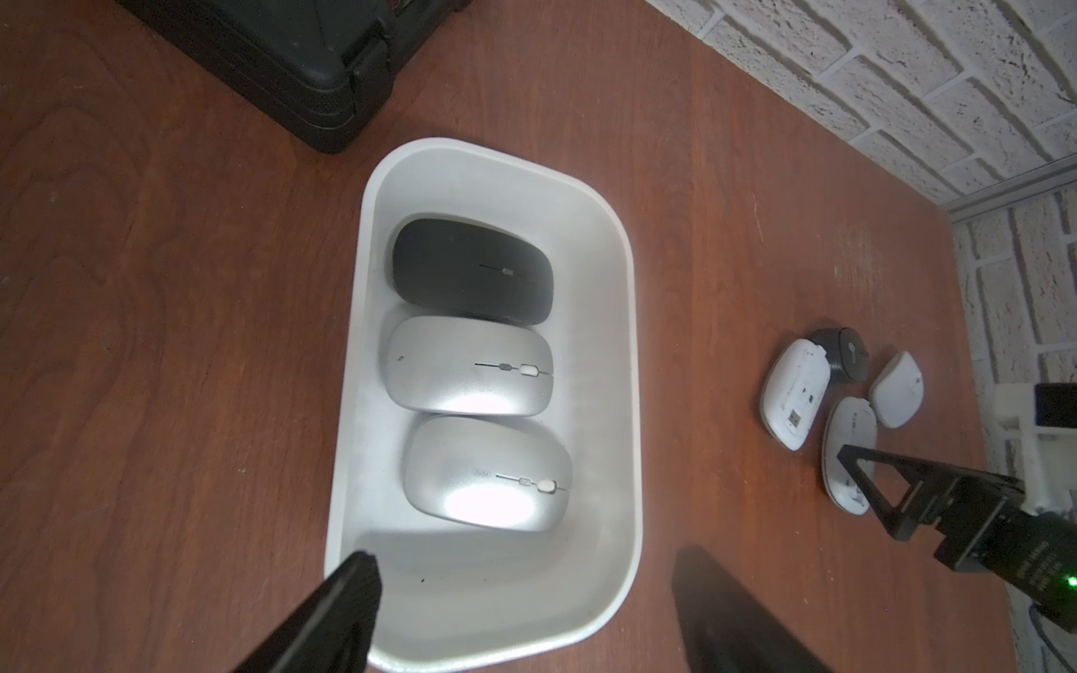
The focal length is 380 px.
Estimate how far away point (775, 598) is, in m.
0.342
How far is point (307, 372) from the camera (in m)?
0.218
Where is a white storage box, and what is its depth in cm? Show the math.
Pixel: (488, 597)
Edge pixels: (341, 398), (638, 423)
Span in pixels = √((638 − 341)² + (423 − 398)²) = 298 px
Actual span ≈ 16.1 cm
Depth = focal length × actual span ÷ span in pixels = 380 × 16.1 ÷ 298 = 20.5 cm
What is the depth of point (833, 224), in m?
0.485
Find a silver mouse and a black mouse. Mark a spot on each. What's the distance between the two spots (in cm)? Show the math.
Silver mouse: at (484, 473), depth ≈ 22.3 cm
Black mouse: at (469, 270), depth ≈ 23.9 cm
Offset across the image ≈ 11.6 cm
Depth offset = 23.9 − 22.3 = 1.6 cm
Straight-line distance = √(offset across the image² + depth offset²) = √(11.6² + 1.6²) = 11.7 cm
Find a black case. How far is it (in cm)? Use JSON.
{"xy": [312, 59], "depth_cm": 18.5}
